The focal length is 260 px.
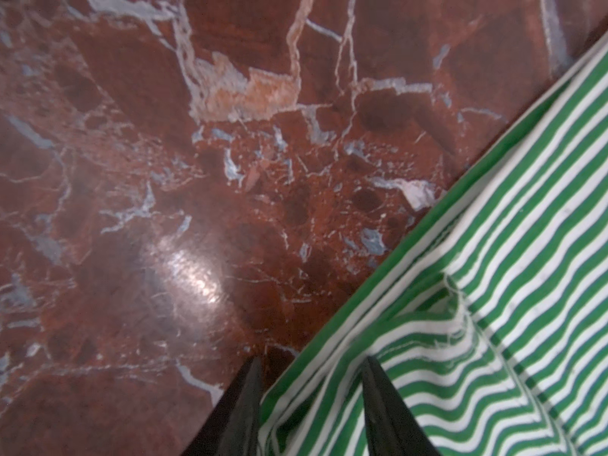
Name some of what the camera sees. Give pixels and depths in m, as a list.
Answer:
- striped hem (345, 355): 0.094 m

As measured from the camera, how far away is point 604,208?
0.096 meters

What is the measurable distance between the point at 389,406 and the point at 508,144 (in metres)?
0.092

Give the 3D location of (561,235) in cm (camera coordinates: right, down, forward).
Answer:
(10.2, 0.3, 9.7)

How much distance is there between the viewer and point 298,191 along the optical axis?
3.55 inches

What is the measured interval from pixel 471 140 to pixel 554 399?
0.370 feet

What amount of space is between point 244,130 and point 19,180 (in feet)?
0.234

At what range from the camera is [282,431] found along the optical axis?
0.321 ft

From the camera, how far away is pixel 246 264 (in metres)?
0.093

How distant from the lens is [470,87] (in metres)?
0.089

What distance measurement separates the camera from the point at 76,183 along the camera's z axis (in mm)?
85

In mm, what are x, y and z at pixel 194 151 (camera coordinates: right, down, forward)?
(-36, -24, 86)

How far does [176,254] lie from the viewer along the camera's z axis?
0.091 meters

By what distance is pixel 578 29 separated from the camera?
88 millimetres

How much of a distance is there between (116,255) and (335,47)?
3.86 inches
